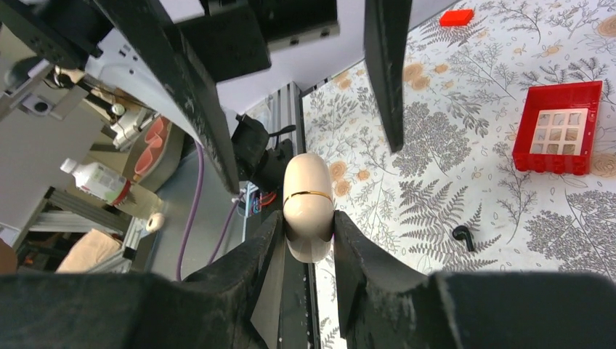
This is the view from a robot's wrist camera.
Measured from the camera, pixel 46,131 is 83.5 in away.
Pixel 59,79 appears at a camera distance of 26.4 in.
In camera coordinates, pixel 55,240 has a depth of 87.3 in.
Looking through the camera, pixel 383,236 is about 16.1 in away.
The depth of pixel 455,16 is 21.5 in.
